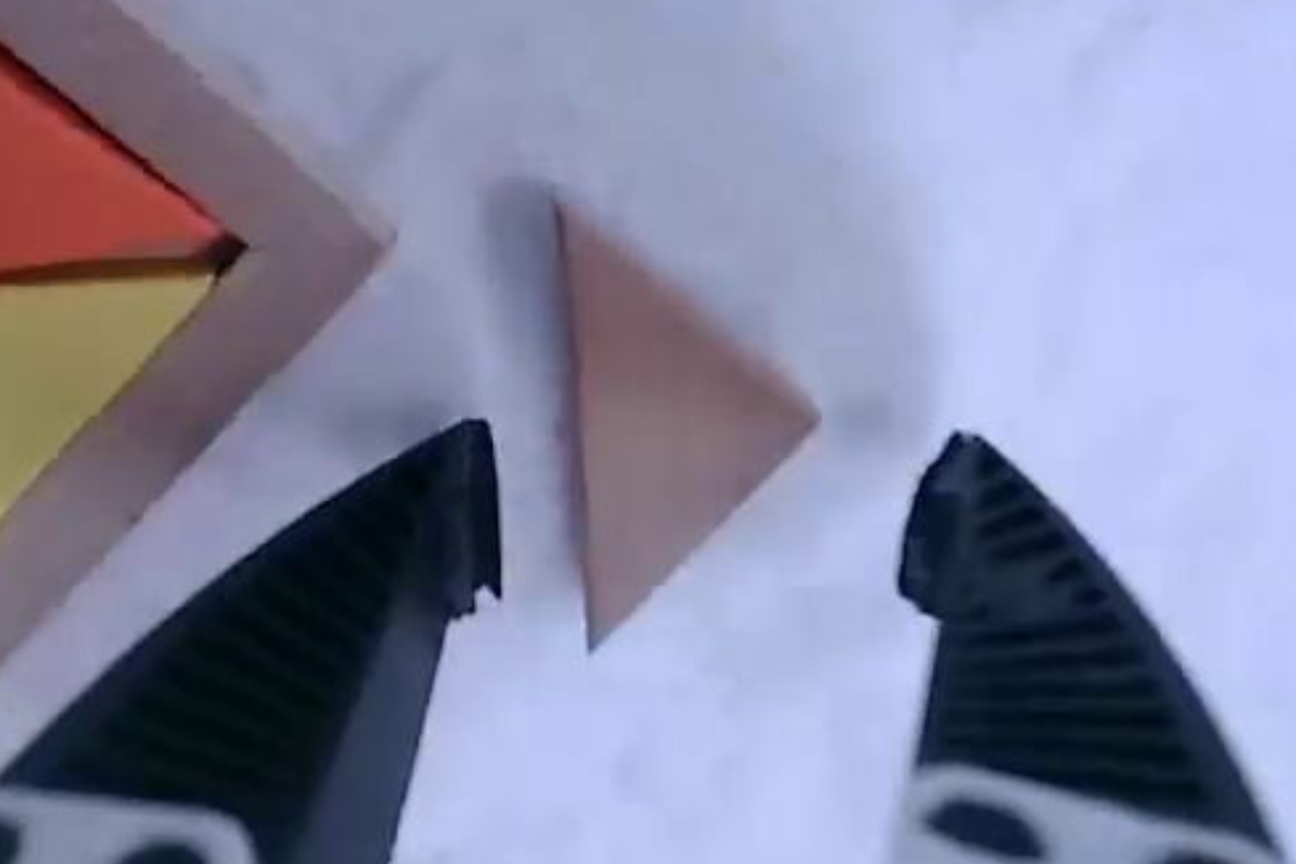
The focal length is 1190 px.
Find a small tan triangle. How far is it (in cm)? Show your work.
Position in the image: (671, 409)
Opposite edges: (572, 426), (813, 411)
Span in pixels = √((813 − 572)² + (426 − 411)²) = 241 px
Actual span ≈ 2.5 cm
Distance = focal length × actual span ÷ span in pixels = 1190 × 2.5 ÷ 241 = 12.3 cm
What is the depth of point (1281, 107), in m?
0.118
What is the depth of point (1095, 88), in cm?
11.6
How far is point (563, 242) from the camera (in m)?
0.118
